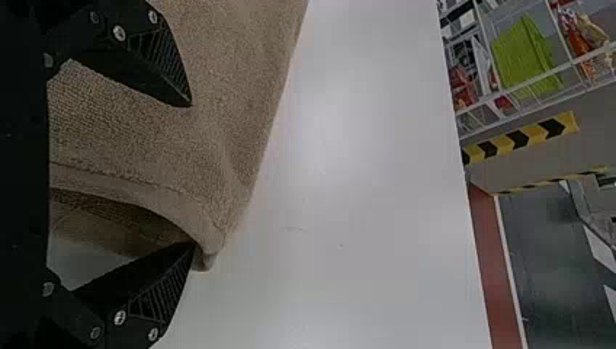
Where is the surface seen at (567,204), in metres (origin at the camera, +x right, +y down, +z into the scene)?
(4.058, 0.496, 4.982)

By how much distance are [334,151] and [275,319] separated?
0.521ft

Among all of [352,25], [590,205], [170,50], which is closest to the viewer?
[170,50]

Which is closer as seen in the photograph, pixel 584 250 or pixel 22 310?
pixel 22 310

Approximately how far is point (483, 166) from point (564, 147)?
51.3cm

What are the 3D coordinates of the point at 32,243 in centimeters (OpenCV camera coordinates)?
(-8.2, 2.1, 9.1)

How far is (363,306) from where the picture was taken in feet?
0.892

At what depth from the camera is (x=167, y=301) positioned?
149mm

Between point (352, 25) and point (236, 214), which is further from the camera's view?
point (352, 25)

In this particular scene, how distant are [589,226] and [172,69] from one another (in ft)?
24.061

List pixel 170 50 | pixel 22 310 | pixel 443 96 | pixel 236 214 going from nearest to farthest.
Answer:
1. pixel 22 310
2. pixel 170 50
3. pixel 236 214
4. pixel 443 96

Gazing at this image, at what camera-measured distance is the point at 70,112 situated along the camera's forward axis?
0.169 m

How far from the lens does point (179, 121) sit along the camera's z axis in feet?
0.660

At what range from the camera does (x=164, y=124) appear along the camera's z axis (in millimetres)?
196

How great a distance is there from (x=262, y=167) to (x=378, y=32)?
0.310 metres

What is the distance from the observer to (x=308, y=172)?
277mm

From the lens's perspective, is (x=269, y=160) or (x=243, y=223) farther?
(x=269, y=160)

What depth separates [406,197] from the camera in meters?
0.367

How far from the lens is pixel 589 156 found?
2.120 metres

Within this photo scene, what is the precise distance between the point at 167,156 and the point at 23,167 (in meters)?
0.101

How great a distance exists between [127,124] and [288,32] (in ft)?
0.554

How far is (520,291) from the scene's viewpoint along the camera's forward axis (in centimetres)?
271.2

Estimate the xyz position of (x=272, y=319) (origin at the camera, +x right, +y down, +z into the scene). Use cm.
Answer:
(-2.7, 9.9, 21.3)
